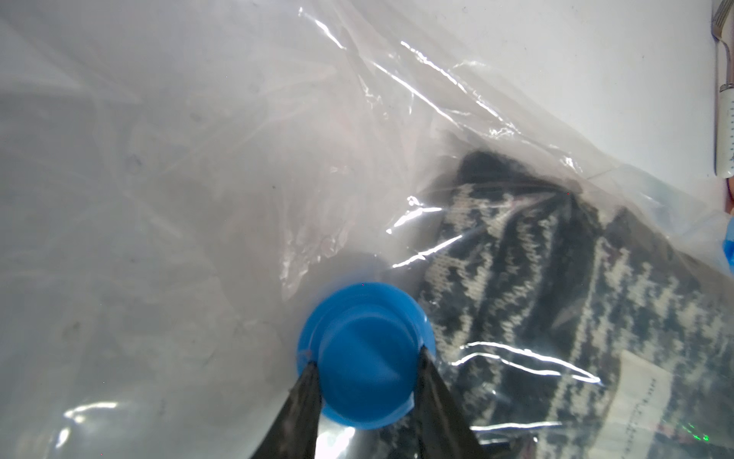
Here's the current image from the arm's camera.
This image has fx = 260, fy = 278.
Determine the vertical component, in the gripper camera image, of the vacuum bag located at column 199, row 159's offset from the gripper's pointing line. Answer in centimetres.
up 6.7 cm
how much further forward from the gripper tips to the vacuum bag located at column 199, row 159
Answer in centimetres.
about 2.4 cm
Identify whether the vacuum bag located at column 199, row 159 is left or right of the gripper in the image.
left
